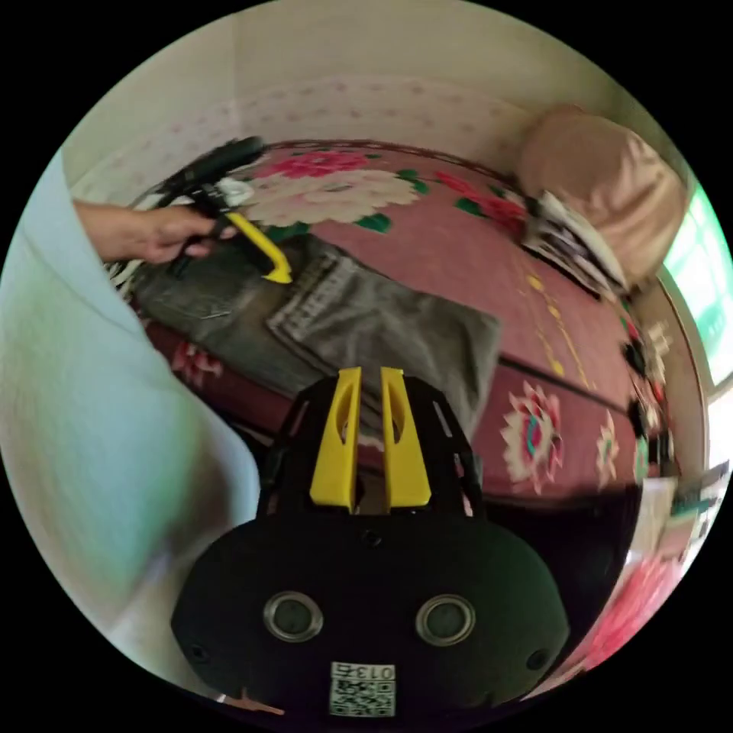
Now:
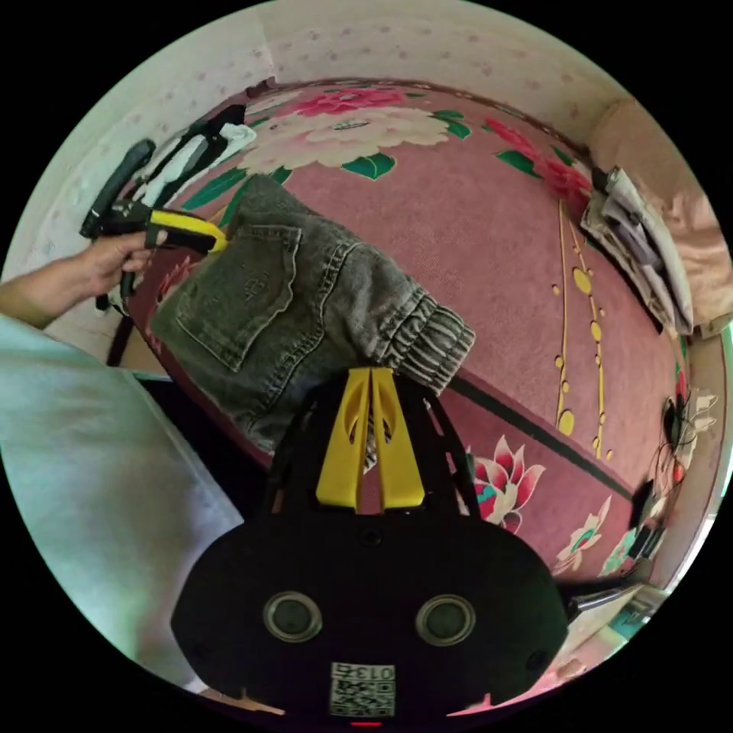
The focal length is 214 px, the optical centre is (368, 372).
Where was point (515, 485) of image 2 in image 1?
[547, 413]
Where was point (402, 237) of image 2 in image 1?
[422, 273]
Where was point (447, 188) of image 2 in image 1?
[434, 238]
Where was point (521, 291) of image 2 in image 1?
[501, 297]
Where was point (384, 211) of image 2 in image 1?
[403, 256]
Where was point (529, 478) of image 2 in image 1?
[553, 407]
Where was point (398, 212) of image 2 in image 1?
[413, 257]
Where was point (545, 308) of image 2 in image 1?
[518, 304]
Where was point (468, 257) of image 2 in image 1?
[465, 282]
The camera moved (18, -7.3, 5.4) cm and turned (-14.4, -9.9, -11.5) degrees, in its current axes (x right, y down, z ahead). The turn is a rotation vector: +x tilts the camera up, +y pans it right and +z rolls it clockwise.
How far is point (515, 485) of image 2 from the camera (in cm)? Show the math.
Match in image 1: (547, 413)
Lens distortion: too large to triangulate
Estimated depth ≈ 22.0 cm
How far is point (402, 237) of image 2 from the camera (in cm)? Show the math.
Match in image 1: (422, 273)
Lens distortion: too large to triangulate
Estimated depth ≈ 27.5 cm
